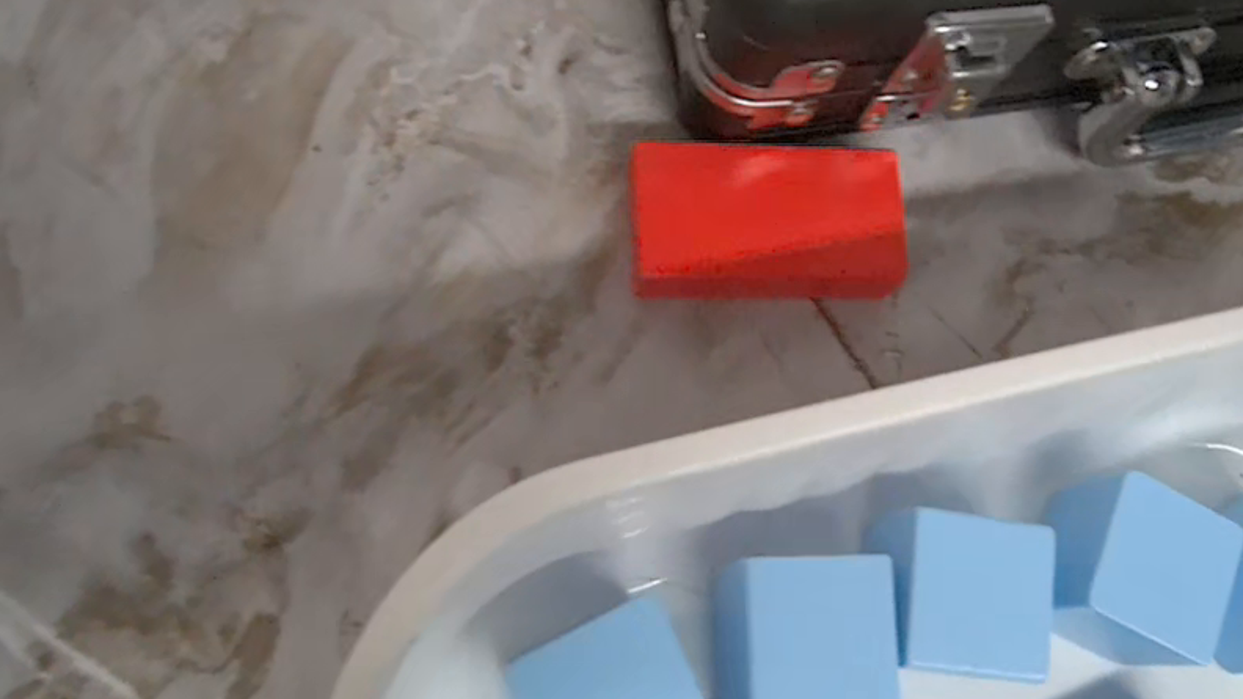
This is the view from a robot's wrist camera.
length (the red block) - 6.0 centimetres
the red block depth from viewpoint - 22.7 centimetres
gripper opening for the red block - 3.0 centimetres
